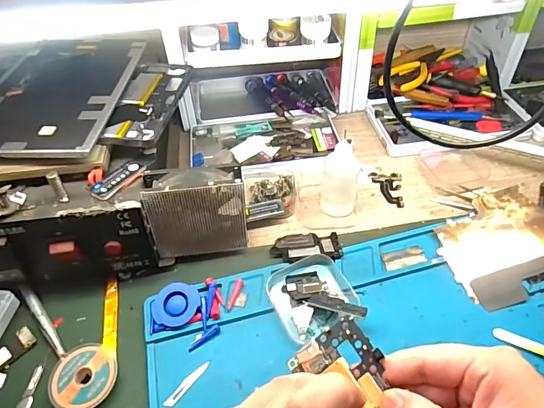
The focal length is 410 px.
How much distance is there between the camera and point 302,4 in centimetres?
45.2

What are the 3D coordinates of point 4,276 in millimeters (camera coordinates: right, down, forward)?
(-214, 58, 333)

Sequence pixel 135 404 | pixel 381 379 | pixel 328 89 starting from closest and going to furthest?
pixel 381 379 → pixel 135 404 → pixel 328 89

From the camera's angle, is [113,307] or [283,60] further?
[283,60]

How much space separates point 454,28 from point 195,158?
422mm

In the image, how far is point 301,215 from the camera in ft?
1.37

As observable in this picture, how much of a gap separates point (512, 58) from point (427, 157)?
0.19 metres

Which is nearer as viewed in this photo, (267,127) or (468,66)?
(267,127)

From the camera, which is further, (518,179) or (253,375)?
(518,179)

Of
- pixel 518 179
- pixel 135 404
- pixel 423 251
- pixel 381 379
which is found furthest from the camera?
pixel 518 179

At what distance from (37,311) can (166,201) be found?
14.1cm

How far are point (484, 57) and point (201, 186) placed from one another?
1.507 ft

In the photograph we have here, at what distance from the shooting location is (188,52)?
0.45 meters

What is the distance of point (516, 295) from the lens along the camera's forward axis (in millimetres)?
339

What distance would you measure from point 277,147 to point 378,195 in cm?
13.3

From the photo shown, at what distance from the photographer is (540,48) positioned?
2.043 ft

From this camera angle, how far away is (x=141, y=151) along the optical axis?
354 millimetres

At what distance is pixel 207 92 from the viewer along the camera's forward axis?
58.3 cm

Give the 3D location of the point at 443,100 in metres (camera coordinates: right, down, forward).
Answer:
(0.219, -0.132, 0.510)

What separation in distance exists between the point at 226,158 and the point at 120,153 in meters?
0.15

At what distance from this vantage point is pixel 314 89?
55.0 cm

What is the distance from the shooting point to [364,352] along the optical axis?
0.25m

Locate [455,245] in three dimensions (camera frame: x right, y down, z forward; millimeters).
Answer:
(168, 38, 371)
